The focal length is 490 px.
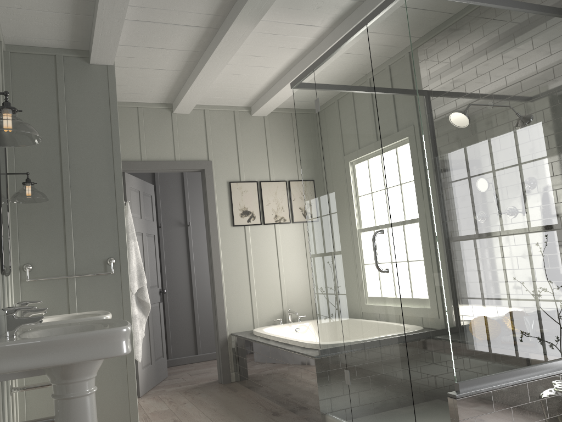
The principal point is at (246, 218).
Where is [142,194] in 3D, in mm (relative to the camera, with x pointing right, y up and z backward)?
(-1089, 248, -5050)

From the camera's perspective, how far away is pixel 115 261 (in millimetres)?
3478

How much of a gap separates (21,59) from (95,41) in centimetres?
60

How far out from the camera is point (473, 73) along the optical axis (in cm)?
242

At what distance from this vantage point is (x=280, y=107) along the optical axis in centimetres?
529

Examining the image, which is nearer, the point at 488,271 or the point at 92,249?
the point at 488,271

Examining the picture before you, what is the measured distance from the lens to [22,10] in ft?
9.79

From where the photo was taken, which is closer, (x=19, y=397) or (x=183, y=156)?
(x=19, y=397)

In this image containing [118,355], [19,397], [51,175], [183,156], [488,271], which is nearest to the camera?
[118,355]

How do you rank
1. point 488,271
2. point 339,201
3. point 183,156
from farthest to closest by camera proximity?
point 183,156 > point 339,201 > point 488,271

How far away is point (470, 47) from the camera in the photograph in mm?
2436

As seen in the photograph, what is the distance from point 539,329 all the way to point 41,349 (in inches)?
88.7

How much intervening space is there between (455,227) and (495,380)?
711mm

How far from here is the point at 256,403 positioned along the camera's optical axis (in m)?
3.91

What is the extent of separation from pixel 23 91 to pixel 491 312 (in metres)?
3.22

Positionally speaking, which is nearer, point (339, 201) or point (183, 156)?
point (339, 201)

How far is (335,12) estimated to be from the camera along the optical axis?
3370 mm

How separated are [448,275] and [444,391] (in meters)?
0.53

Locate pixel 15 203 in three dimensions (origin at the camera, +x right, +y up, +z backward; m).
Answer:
(-1.56, 0.10, -3.28)

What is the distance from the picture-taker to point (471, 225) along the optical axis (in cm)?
229

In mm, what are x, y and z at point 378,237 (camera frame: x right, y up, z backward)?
(705, -102, -2605)

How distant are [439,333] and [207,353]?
13.7 ft

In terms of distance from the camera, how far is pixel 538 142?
2526mm
